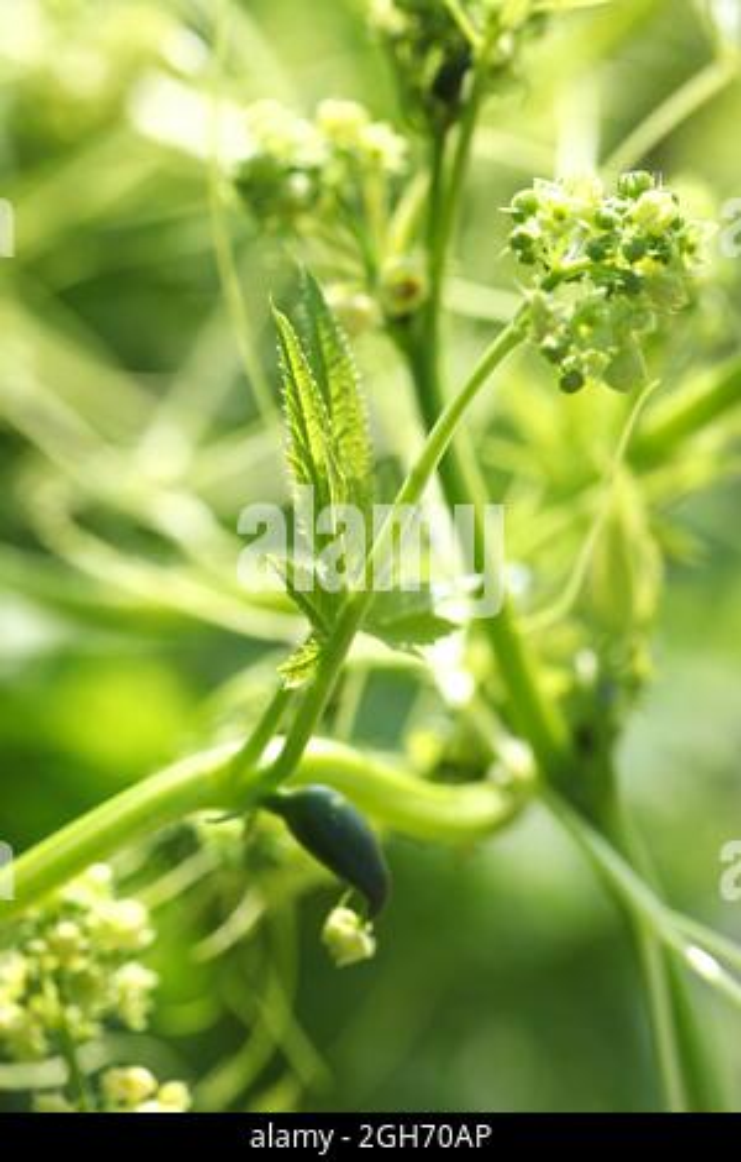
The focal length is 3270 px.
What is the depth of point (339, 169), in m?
0.386
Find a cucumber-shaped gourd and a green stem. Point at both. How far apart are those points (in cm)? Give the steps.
Cucumber-shaped gourd: pixel (337, 839), depth ~ 33.6 cm
Green stem: pixel (379, 550), depth ~ 31.8 cm
Gap in the image plane ~ 3.0 cm
Depth gap = 33.6 - 31.8 = 1.8 cm
Distance = sqrt(gap in the image plane**2 + depth gap**2) = sqrt(3.0**2 + 1.8**2) = 3.5 cm
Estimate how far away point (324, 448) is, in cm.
31.8
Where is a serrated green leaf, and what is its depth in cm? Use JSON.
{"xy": [408, 619], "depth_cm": 32.7}
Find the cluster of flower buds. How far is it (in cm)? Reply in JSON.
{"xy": [603, 273], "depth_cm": 30.8}
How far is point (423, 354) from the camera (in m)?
0.378
